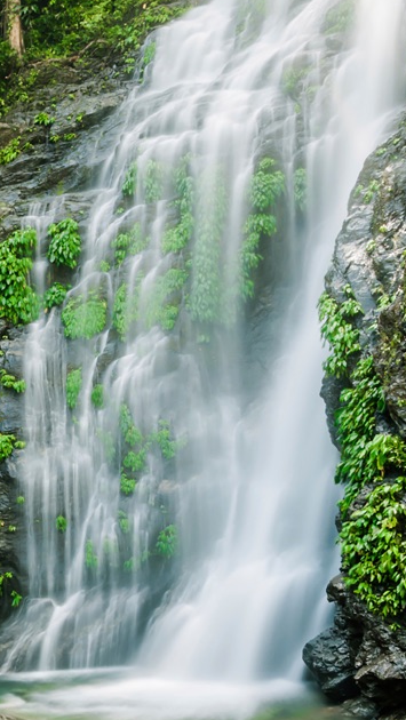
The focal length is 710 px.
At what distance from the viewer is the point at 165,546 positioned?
32.8ft

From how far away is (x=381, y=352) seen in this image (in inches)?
281

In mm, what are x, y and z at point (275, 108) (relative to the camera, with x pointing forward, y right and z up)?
(12148, 1242, 4348)

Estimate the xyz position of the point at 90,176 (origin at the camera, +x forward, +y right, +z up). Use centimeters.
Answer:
(1384, -220, 361)

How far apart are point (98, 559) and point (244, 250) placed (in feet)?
16.9

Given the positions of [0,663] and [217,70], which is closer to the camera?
[0,663]

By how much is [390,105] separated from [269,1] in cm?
567

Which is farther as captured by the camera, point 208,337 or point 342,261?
point 208,337

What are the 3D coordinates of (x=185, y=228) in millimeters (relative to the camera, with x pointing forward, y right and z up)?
(11832, -288, 2214)

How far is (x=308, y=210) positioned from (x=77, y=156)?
18.3 ft

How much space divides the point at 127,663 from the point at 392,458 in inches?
178

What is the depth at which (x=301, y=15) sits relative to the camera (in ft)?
46.9

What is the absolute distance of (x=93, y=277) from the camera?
12247 mm

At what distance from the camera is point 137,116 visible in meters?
14.3

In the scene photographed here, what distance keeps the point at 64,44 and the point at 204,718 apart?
52.9 feet

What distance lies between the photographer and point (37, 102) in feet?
52.4

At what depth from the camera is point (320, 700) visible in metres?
7.01

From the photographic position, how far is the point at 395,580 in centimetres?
631

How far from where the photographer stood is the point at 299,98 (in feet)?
39.7

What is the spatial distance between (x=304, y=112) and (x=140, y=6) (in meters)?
8.23

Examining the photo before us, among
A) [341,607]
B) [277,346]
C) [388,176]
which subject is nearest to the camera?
[341,607]

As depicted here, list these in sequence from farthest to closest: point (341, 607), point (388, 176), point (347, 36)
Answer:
point (347, 36) > point (388, 176) > point (341, 607)

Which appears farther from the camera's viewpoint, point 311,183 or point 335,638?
point 311,183
